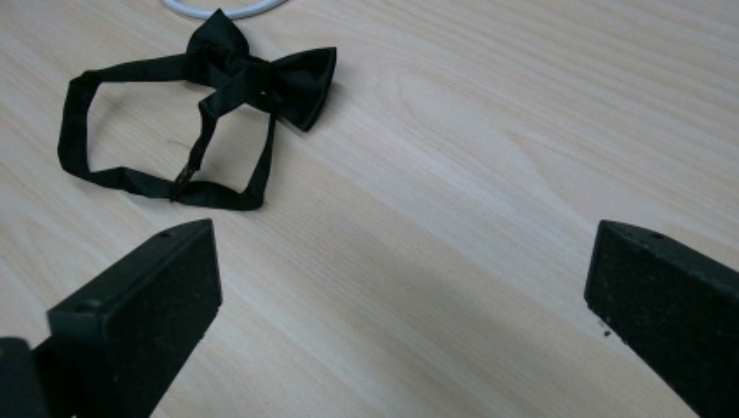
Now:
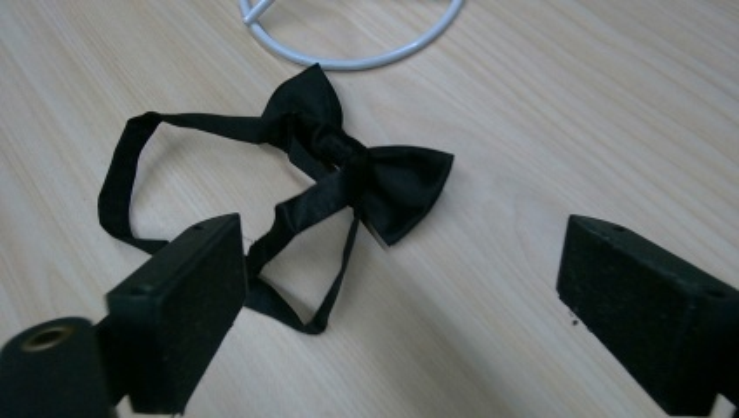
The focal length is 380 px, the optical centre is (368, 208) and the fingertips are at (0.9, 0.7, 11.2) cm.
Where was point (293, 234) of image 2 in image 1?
[215, 119]
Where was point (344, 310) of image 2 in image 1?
[277, 188]
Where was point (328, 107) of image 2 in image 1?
[235, 40]
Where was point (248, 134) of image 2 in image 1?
[173, 73]
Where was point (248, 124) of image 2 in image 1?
[171, 63]
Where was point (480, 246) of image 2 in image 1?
[375, 116]
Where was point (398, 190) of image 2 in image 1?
[298, 84]
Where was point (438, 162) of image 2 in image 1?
[324, 56]
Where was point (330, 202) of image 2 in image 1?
[240, 93]
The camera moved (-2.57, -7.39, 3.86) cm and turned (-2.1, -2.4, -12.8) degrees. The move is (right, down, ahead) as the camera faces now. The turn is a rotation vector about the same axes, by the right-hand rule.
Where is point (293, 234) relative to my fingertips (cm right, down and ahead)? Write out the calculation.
In image 1: (215, 119)
Lens distortion: small
With the camera's turn undone = (215, 119) rotated by (2.1, 2.4, 12.8) degrees = (256, 76)
Parallax in y = 76 - 234 = -158 px
Pixels from centre = 76 - 208 = -132 px
Depth = (focal length × move down - pixels from centre × move ahead) / parallax = (380 × (-7.39) - (-132) × 3.86) / (-158) = (-2808.2 - (-509.52)) / (-158) = -2298.68 / (-158) = 14.5 cm
Right of the camera = (x - centre x) × depth / focal length = (293 - 368) × 14.5 / 380 = -2.9 cm
Down from the camera = (y - centre y) × depth / focal length = (234 - 208) × 14.5 / 380 = 1.0 cm
Offset = (right, down, depth) - fingertips = (-2.9, 1.0, 14.5) - (0.9, 0.7, 11.2) = (-3.8, 0.3, 3.3) cm
Between the fingers? no
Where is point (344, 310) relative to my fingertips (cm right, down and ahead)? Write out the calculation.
In image 1: (277, 188)
Lens distortion: small
With the camera's turn undone = (277, 188) rotated by (2.1, 2.4, 12.8) degrees = (301, 157)
Parallax in y = 157 - 310 = -153 px
Pixels from centre = 157 - 208 = -51 px
Depth = (focal length × move down - pixels from centre × move ahead) / parallax = (380 × (-7.39) - (-51) × 3.86) / (-153) = (-2808.2 - (-196.86)) / (-153) = -2611.34 / (-153) = 17.1 cm
Right of the camera = (x - centre x) × depth / focal length = (344 - 368) × 17.1 / 380 = -1.1 cm
Down from the camera = (y - centre y) × depth / focal length = (310 - 208) × 17.1 / 380 = 4.6 cm
Offset = (right, down, depth) - fingertips = (-1.1, 4.6, 17.1) - (0.9, 0.7, 11.2) = (-2.0, 3.9, 5.9) cm
Between the fingers? no
